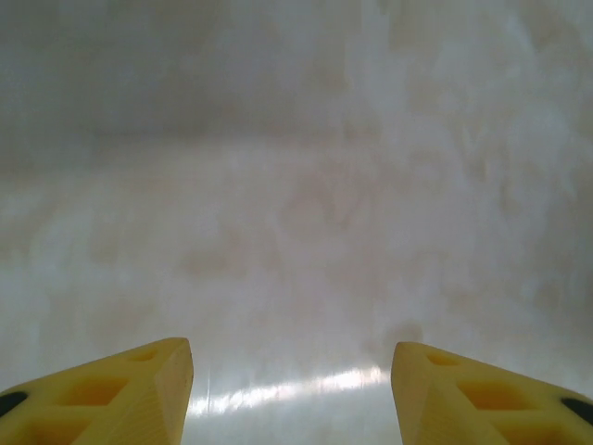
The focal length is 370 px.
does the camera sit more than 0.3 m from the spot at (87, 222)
No
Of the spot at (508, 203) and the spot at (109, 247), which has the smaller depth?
That would be the spot at (109, 247).
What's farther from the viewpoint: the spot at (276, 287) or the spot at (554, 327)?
Farther: the spot at (554, 327)
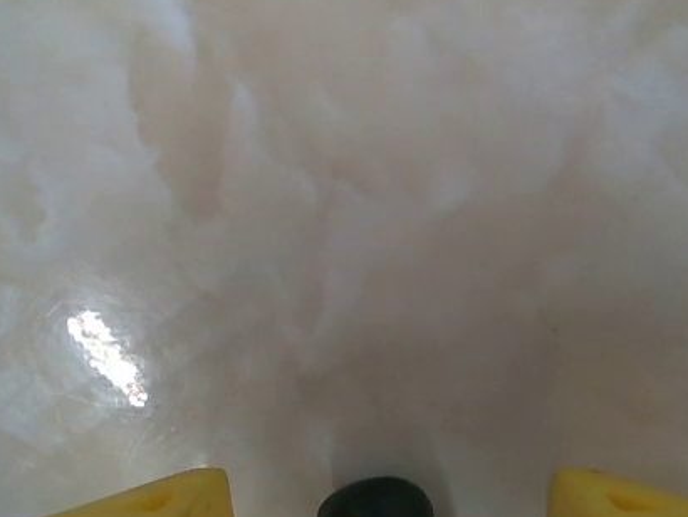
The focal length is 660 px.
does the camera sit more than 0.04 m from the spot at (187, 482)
Yes
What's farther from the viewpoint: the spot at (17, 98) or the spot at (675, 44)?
Farther: the spot at (17, 98)
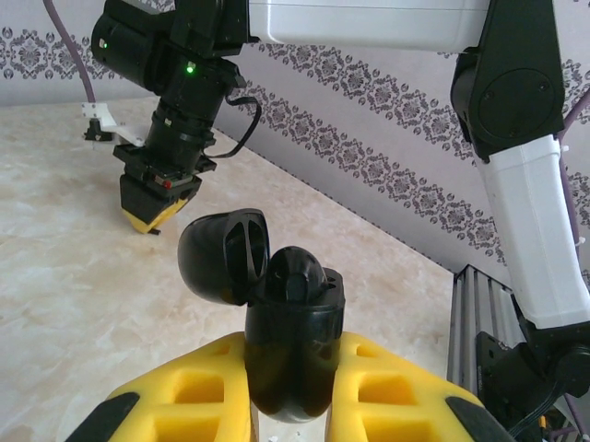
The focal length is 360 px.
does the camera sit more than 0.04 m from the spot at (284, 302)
Yes
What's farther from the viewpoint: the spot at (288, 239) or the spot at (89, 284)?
Farther: the spot at (288, 239)
